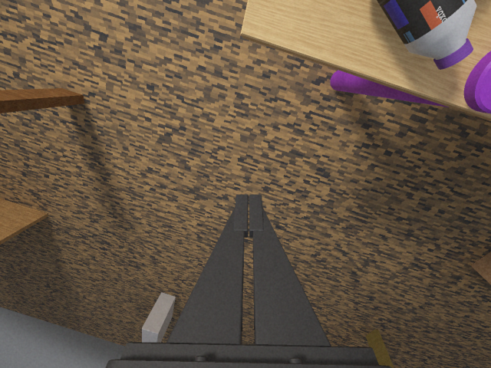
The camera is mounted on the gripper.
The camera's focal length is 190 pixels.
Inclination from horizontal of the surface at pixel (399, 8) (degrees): 63 deg
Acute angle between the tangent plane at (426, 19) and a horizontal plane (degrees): 35 deg
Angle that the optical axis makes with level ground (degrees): 60 deg
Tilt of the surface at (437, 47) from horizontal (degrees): 52 deg
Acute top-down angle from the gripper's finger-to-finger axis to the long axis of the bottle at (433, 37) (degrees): 44 deg
